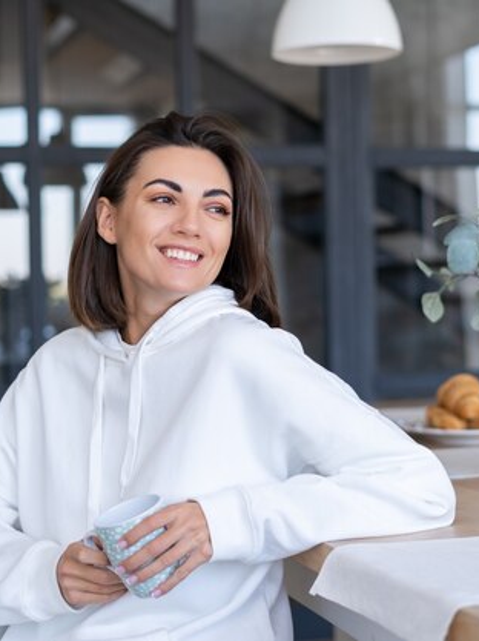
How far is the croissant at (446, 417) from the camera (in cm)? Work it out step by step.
Edges: (426, 415), (466, 424)
Actual size ≈ 9.2 cm
Size in the image = √((466 − 426)² + (424 − 415)²) = 41 px
Focal length ≈ 1380 px
Depth = focal length × actual size / size in the image = 1380 × 9.2 / 41 = 309.7 cm
